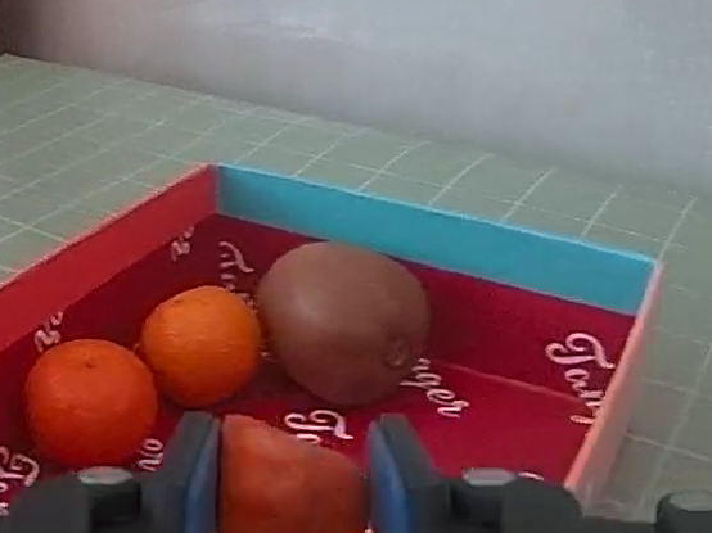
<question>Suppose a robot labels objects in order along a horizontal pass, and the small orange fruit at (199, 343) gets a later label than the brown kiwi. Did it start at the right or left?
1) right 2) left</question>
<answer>1) right</answer>
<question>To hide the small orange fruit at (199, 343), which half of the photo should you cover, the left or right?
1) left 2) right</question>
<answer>1) left</answer>
